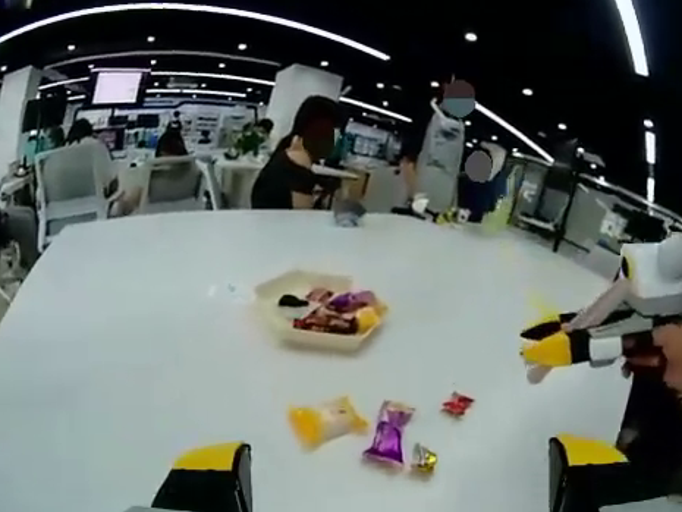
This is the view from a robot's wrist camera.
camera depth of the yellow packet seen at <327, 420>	27.5 centimeters
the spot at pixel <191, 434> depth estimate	24.3 centimeters
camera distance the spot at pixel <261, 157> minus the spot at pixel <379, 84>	-221.5 centimeters
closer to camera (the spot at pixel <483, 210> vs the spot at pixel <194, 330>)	The spot at pixel <194, 330>
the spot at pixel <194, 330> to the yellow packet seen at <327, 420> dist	24.0 centimeters
